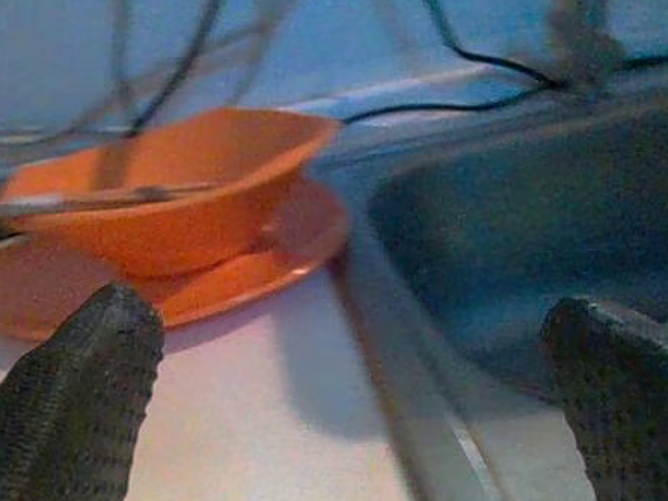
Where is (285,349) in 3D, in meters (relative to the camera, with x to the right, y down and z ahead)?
(-0.021, 0.042, 0.253)

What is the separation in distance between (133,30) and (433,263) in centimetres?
29.7

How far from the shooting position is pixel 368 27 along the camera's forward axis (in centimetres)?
51.4

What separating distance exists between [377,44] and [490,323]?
254mm

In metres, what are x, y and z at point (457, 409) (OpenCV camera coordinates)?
(0.042, 0.055, 0.207)

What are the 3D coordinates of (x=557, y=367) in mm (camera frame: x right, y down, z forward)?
(34, 18, 93)

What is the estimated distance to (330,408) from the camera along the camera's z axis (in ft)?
0.708

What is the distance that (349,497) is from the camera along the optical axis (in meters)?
0.178

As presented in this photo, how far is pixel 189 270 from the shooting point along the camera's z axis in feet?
1.050

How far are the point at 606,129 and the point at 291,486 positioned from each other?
408mm

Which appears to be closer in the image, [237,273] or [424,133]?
[237,273]

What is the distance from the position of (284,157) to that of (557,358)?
216 millimetres

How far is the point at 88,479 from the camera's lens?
0.069 meters

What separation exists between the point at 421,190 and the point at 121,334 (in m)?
0.394

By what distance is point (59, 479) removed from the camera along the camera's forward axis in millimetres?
62

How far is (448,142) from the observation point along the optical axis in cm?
48.4

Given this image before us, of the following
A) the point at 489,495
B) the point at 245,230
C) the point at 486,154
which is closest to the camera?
the point at 489,495

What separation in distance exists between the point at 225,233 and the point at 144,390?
21.7 cm

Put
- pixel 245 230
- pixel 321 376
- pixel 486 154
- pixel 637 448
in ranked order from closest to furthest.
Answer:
pixel 637 448 → pixel 321 376 → pixel 245 230 → pixel 486 154

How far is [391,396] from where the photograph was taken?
217mm

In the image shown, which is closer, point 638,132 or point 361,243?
point 361,243

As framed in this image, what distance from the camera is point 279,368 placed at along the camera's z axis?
241mm

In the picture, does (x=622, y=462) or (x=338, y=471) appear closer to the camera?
(x=622, y=462)
